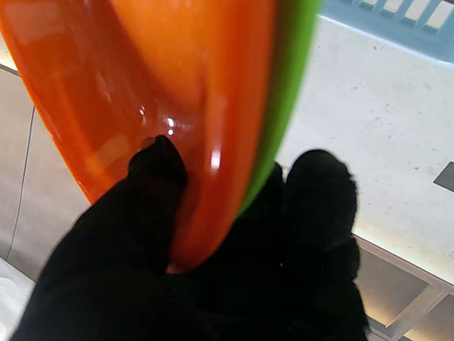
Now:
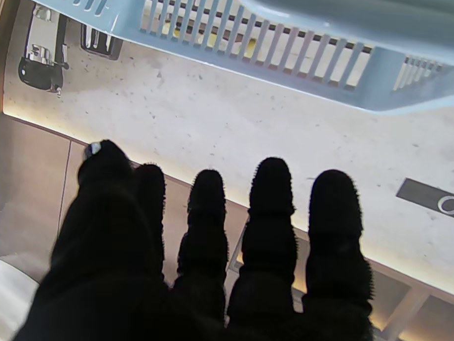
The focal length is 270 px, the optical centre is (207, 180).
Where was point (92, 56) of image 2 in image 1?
out of view
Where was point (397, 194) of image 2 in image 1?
[435, 180]
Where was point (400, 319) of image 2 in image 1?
[410, 316]
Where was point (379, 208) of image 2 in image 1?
[411, 195]
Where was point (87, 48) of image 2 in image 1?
out of view
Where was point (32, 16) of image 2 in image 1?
out of view
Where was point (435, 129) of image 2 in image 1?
out of view
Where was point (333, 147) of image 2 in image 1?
[368, 117]
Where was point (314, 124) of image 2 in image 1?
[349, 87]
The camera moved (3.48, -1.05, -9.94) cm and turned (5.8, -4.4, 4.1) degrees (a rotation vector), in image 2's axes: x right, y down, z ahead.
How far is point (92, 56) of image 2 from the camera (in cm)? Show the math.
Match in image 1: out of view, so can't triangulate
Estimated depth ~ 58.9 cm
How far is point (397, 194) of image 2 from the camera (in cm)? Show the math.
Match in image 1: (435, 180)
Lens distortion: small
Without the rotation = (435, 180) rotated by (-5.8, 4.4, -4.1) degrees = (474, 190)
Shift in x = 474 - 397 = 77 px
Pixels from centre = 474 - 207 = 267 px
Depth = (focal length * move right - pixels from centre * move ahead) / shift = (270 * 3.48 - 267 * (-9.94)) / 77 = (939.6 - (-2653.98)) / 77 = 3593.58 / 77 = 46.7 cm
